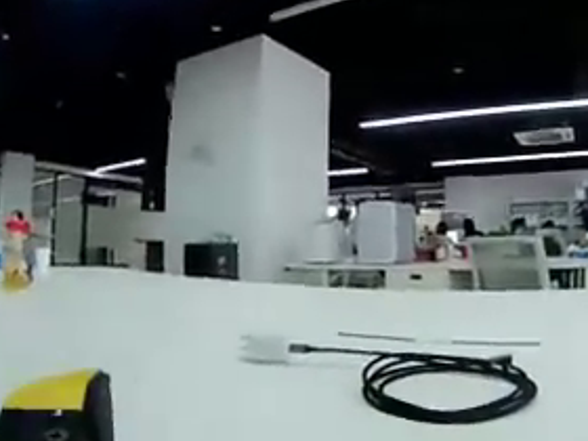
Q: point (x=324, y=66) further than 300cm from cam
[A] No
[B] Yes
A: B
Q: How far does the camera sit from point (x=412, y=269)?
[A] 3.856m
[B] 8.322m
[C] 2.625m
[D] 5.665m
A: C
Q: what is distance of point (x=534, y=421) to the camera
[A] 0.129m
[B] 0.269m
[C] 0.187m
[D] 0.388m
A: B
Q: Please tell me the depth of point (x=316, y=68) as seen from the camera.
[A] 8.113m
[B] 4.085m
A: B
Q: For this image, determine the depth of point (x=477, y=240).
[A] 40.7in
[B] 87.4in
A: B
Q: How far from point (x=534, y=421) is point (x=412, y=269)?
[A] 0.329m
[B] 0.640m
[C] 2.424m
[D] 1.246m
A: C
